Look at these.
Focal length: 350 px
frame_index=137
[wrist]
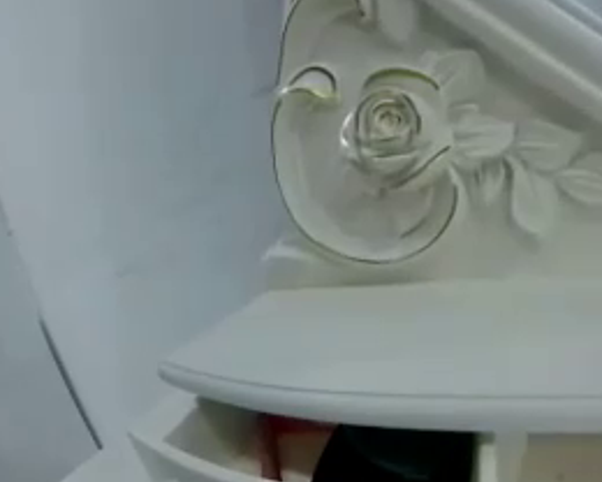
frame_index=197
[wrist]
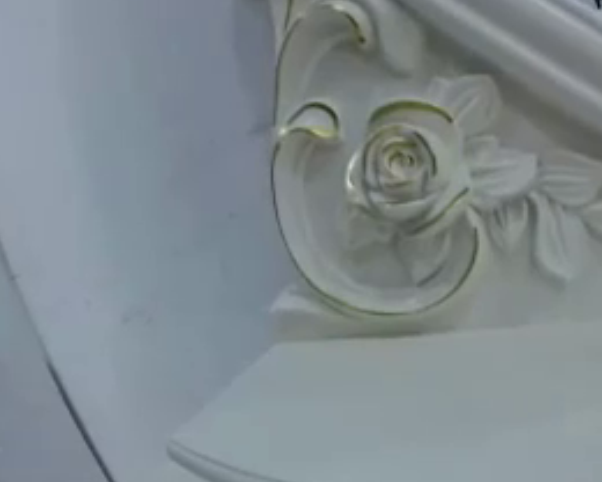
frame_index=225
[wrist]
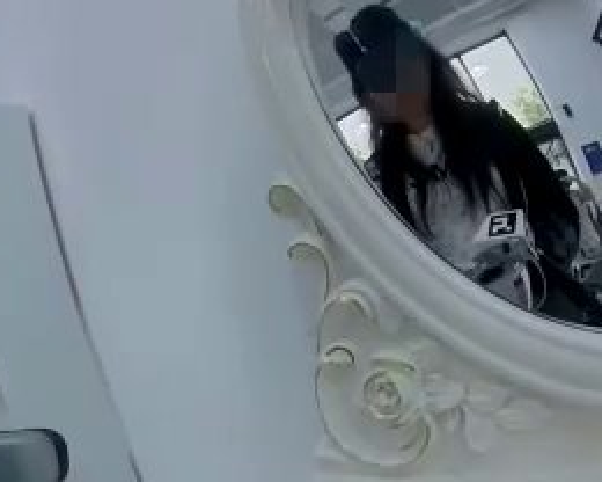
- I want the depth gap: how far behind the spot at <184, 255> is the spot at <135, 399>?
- About 117mm
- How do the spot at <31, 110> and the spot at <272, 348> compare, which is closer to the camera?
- The spot at <272, 348>
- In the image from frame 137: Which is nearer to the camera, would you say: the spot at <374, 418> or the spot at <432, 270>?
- The spot at <374, 418>
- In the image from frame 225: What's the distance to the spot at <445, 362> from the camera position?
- About 284mm
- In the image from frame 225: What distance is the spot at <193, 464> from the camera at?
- About 552mm
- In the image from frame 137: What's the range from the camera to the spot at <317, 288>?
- About 261mm
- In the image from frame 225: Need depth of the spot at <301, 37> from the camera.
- About 363mm
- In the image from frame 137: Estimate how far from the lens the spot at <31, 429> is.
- About 514mm
